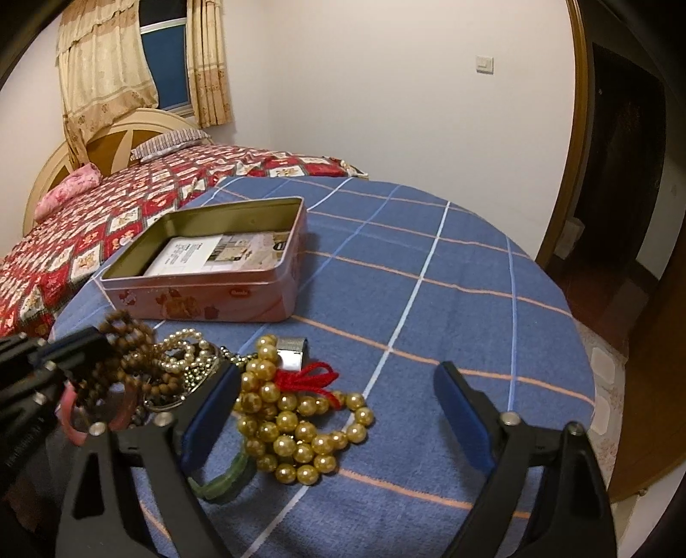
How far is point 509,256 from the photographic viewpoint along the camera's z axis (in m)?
0.25

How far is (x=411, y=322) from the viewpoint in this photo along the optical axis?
0.646 feet

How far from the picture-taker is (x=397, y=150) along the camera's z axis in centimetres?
136.9

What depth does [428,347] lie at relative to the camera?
0.578 ft

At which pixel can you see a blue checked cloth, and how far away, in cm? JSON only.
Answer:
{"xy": [428, 300], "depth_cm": 21.4}

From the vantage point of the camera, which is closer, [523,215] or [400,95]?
[523,215]

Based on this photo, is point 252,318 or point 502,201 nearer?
point 252,318

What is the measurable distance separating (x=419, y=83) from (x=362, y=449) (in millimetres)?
1548

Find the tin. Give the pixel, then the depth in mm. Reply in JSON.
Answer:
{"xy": [206, 296], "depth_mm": 188}

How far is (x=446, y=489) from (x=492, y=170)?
52.71 inches

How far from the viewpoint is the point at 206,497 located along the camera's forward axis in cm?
9.1

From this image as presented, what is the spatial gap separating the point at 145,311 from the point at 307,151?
217.3 centimetres

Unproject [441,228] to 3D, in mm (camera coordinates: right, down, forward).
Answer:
(137, -81, 310)

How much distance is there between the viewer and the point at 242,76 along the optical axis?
171.6 cm

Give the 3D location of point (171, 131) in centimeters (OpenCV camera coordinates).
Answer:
(-135.0, -133.5, 155.1)

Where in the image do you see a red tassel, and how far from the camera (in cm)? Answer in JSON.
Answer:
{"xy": [309, 377], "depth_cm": 13.1}

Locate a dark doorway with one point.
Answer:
[622,171]

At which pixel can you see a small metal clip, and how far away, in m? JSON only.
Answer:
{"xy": [292, 347], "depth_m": 0.146}

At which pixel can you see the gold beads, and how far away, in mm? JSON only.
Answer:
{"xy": [292, 423], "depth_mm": 119}

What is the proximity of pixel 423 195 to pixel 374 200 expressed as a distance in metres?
0.09

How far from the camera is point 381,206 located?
1.214 feet

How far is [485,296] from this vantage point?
0.21 m

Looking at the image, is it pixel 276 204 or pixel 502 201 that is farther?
pixel 502 201
